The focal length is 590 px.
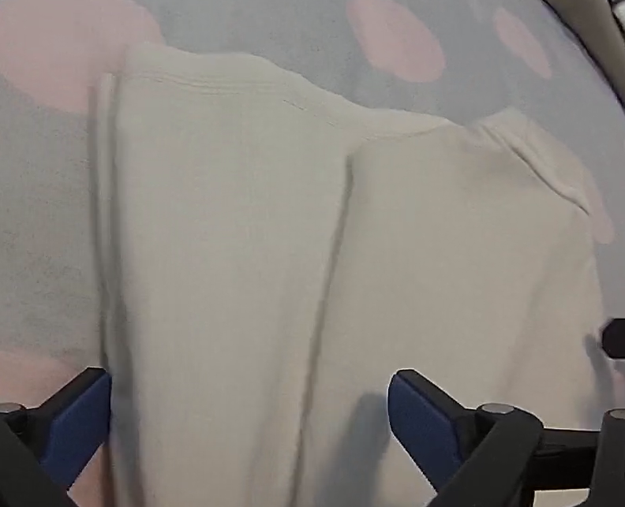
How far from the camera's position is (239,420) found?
162 millimetres

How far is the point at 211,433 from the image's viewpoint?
0.157 meters

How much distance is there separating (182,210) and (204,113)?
1.50 inches

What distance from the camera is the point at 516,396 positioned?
9.19 inches

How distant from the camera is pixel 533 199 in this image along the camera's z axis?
0.261 metres

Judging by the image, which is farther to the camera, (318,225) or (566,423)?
(566,423)

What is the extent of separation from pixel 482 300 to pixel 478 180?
0.173 feet

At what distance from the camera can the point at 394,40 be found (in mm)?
319

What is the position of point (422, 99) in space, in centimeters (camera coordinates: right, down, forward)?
(6.0, -8.2, 30.6)

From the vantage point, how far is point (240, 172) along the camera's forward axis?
7.56 inches

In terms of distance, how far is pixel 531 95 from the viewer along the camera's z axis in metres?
0.403

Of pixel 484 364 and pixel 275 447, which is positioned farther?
pixel 484 364

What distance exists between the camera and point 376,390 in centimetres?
18.9

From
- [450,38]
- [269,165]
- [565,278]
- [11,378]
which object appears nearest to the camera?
[11,378]

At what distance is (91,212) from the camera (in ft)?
0.560

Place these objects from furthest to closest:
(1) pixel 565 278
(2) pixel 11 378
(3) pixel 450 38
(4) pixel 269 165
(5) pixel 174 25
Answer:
1. (3) pixel 450 38
2. (1) pixel 565 278
3. (5) pixel 174 25
4. (4) pixel 269 165
5. (2) pixel 11 378

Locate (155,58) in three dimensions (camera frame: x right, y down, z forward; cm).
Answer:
(-5.6, -7.1, 20.1)

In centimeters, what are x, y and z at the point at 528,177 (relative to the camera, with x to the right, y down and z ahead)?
(10.2, -3.5, 26.2)

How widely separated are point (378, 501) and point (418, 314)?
2.69 inches

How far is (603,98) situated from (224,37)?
439 mm

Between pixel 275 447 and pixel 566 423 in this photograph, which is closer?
pixel 275 447

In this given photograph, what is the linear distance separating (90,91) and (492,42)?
0.323 metres

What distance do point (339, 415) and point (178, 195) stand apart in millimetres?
85
